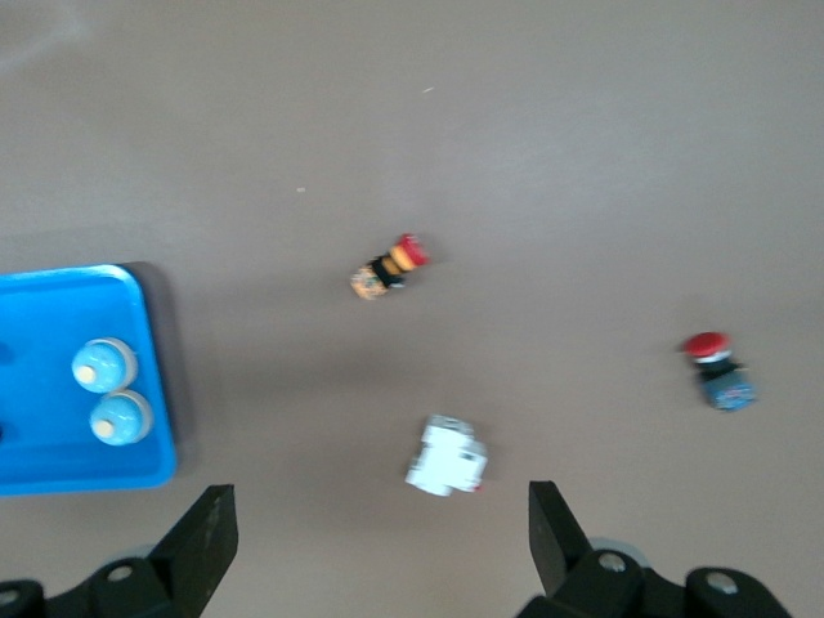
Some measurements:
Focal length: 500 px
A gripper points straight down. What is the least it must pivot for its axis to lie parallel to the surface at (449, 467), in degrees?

88 degrees

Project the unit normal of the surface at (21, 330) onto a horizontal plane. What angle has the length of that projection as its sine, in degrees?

1 degree

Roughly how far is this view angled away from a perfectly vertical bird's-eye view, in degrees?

12 degrees

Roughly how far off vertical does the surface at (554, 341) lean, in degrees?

90 degrees

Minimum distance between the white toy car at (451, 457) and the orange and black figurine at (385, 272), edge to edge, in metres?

0.14 metres

